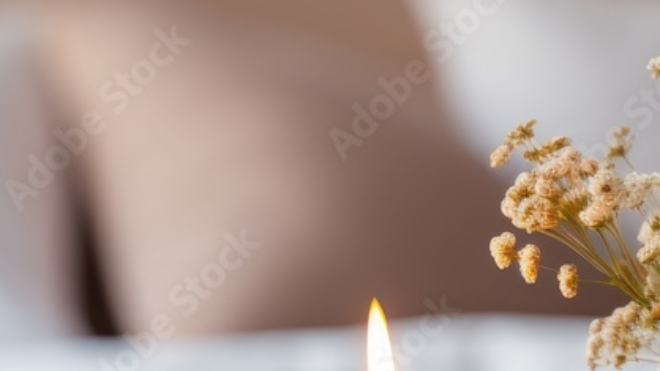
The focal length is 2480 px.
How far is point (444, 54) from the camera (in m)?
1.866
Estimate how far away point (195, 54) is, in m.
1.720
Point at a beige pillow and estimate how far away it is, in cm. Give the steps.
Position in the image: (267, 176)
Opposite edges: (54, 90), (594, 308)
Span in pixels = √((594 − 54)² + (308 − 90)²) = 582 px
True span ≈ 38.4 cm
Distance from the camera = focal length × true span / span in pixels = 2480 × 38.4 / 582 = 163.6 cm
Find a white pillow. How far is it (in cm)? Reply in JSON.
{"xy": [638, 14], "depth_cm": 175.8}
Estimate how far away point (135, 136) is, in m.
1.694
